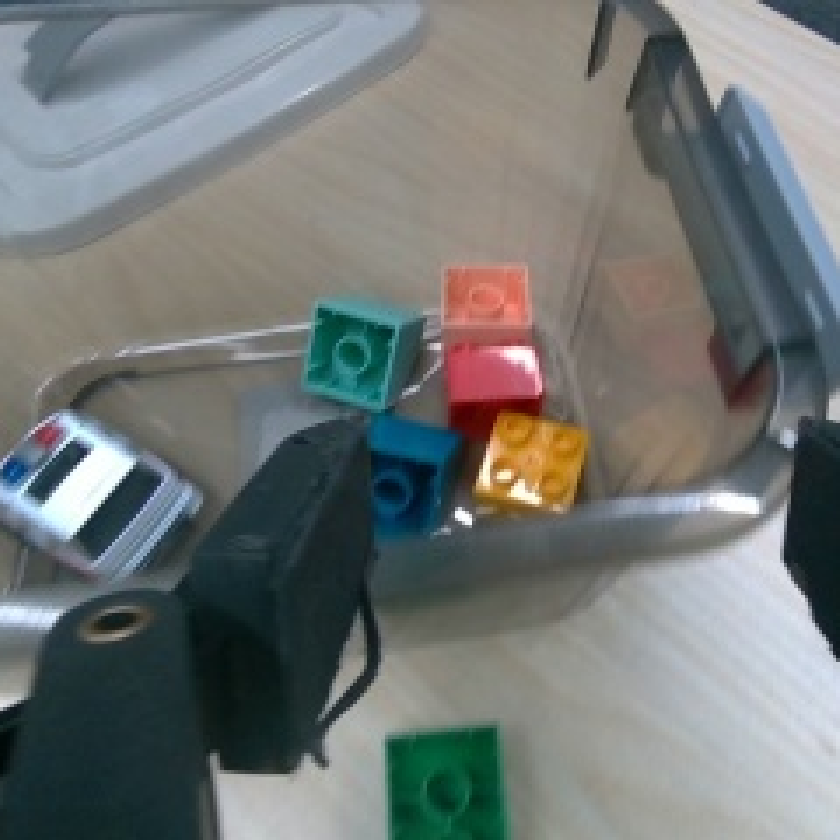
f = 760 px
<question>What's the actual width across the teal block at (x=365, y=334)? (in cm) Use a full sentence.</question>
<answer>The teal block at (x=365, y=334) has a width of 3.5 cm.</answer>
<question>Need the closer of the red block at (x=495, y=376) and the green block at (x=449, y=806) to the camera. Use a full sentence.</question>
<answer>Of the red block at (x=495, y=376) and the green block at (x=449, y=806), the one in front from the camera's view is the green block.</answer>
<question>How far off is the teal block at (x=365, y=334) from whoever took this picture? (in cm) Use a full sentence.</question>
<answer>From the lens, the teal block at (x=365, y=334) is about 26.3 cm away.</answer>
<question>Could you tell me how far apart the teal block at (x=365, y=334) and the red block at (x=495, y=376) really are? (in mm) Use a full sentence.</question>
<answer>The distance of the teal block at (x=365, y=334) from the red block at (x=495, y=376) is about 49 mm.</answer>
